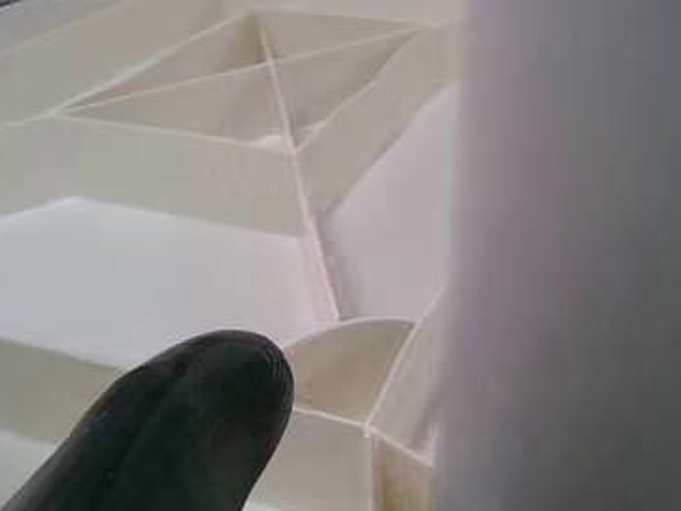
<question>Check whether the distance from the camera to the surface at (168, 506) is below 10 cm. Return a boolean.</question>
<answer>true</answer>
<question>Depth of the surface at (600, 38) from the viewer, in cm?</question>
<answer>4 cm</answer>
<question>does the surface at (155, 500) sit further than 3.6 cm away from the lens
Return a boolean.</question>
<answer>true</answer>
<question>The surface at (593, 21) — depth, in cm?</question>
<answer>4 cm</answer>
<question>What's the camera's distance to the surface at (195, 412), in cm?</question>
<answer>8 cm</answer>
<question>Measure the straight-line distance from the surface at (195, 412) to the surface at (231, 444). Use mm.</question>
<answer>7 mm</answer>
